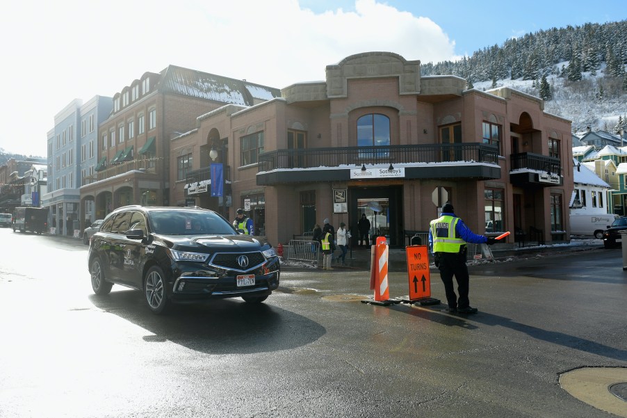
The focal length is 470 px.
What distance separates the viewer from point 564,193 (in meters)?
32.3

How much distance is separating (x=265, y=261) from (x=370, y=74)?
713 inches

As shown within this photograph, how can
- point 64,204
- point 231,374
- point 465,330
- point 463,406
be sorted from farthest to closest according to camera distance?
1. point 64,204
2. point 465,330
3. point 231,374
4. point 463,406

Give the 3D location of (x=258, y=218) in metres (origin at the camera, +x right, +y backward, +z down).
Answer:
(-3.22, -27.58, 0.57)

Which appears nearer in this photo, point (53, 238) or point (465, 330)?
point (465, 330)

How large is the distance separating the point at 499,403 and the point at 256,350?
2809 millimetres

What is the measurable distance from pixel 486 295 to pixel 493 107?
1821 centimetres

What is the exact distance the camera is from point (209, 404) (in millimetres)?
3902

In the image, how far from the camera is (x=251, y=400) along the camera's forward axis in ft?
13.1

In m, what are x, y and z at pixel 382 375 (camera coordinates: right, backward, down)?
(0.69, -4.68, 1.66)

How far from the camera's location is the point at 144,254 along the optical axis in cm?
805

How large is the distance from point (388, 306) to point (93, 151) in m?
50.8

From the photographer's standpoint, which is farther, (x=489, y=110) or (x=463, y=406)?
(x=489, y=110)

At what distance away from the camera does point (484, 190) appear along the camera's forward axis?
24953mm

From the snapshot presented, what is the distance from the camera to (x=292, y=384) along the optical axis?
4.37 m

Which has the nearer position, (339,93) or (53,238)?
(339,93)

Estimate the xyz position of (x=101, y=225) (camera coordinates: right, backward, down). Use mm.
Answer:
(-4708, -10391, 371)

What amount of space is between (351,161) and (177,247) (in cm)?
1692

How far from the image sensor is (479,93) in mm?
24359

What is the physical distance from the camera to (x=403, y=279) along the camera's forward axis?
1360 cm

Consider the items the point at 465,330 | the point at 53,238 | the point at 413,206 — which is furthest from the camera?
the point at 53,238

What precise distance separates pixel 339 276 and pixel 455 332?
800 centimetres

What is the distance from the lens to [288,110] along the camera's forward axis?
25.8m
